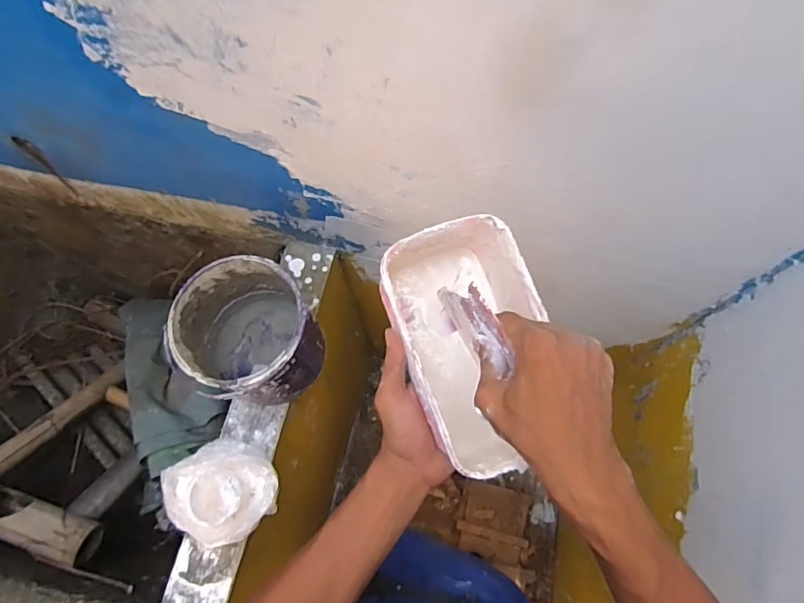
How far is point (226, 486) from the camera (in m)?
0.706
